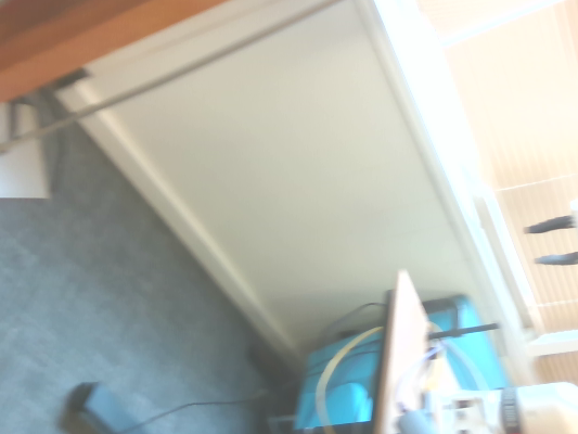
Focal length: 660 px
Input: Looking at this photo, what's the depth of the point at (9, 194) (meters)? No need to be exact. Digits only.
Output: 1.41
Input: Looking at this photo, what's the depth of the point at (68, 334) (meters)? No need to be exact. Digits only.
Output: 1.45
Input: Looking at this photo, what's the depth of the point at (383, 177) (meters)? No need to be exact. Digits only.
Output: 1.69
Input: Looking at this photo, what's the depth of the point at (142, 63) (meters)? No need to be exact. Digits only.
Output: 1.55
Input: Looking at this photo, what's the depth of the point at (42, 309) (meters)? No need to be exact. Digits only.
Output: 1.40
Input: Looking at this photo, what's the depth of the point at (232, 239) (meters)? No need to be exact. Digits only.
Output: 1.89
